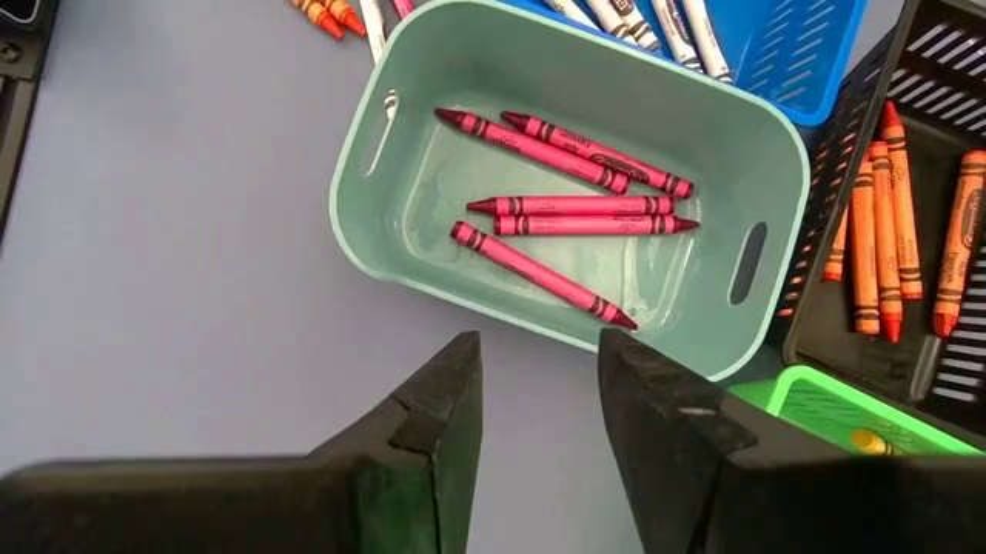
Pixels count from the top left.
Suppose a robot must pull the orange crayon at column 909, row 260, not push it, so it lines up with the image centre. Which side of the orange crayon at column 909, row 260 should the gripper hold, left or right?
left
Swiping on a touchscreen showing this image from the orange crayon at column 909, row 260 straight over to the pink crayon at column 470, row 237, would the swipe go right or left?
left
